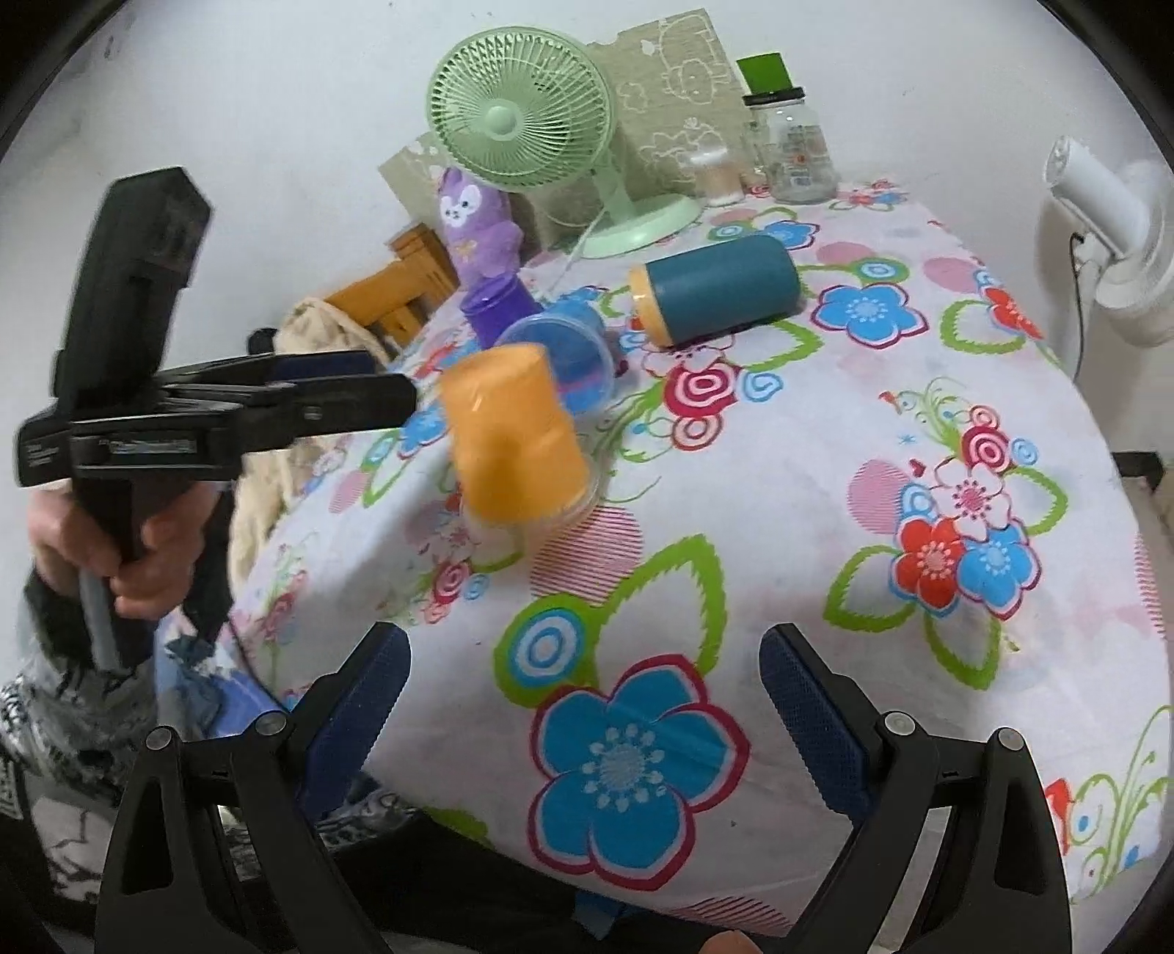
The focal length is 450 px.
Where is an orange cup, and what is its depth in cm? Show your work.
Pixel: (519, 461)
Edges: (490, 349), (536, 522)
Size in pixels = sqrt((536 - 490)^2 + (522 - 349)^2) = 179 px
True size: about 8.4 cm
Depth = focal length * true size / size in pixels = 450 * 8.4 / 179 = 21.1 cm
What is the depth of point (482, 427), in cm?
19.1
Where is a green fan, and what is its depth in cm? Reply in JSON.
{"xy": [511, 120], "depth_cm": 33.0}
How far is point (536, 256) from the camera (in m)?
0.633
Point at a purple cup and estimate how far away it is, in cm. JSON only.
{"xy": [499, 299], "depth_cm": 30.6}
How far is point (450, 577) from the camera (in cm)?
25.2
